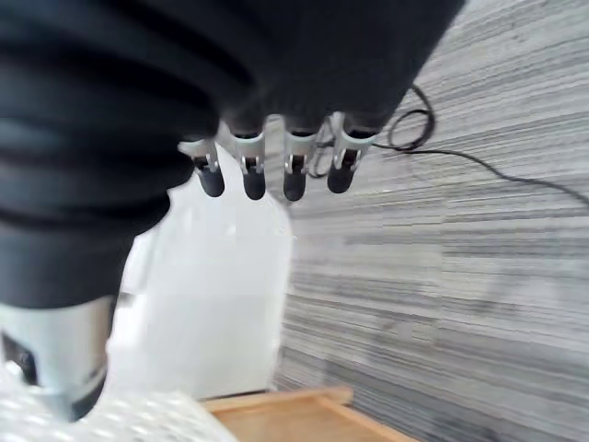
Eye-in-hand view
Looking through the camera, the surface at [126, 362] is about 0.43 m away.
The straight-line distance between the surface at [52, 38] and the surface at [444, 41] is 0.85 m.
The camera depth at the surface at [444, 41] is 0.65 m.
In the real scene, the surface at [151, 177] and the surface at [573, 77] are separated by 0.71 m, point to point.
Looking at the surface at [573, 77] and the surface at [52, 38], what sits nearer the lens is the surface at [52, 38].
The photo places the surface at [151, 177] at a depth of 0.05 m.
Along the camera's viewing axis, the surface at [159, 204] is 0.06 m out.
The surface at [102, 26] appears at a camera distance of 0.03 m.
